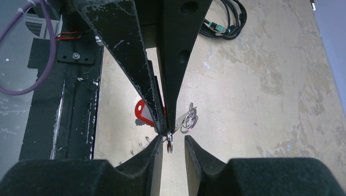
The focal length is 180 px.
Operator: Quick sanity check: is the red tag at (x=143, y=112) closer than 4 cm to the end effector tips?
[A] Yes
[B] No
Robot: B
